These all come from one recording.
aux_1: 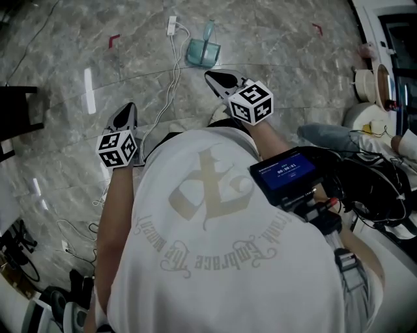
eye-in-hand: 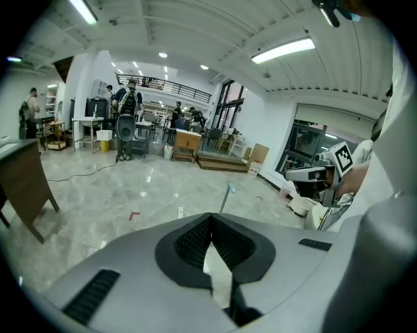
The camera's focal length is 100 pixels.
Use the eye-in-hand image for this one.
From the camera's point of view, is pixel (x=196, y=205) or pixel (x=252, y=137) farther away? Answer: Pixel (x=252, y=137).
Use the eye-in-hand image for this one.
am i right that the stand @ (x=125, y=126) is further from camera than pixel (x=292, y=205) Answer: No.
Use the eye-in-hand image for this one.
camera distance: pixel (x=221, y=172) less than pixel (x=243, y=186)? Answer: No.
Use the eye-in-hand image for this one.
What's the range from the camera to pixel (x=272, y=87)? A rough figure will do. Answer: Approximately 2.2 m.
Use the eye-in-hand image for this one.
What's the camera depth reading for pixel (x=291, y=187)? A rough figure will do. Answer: Approximately 2.0 m.
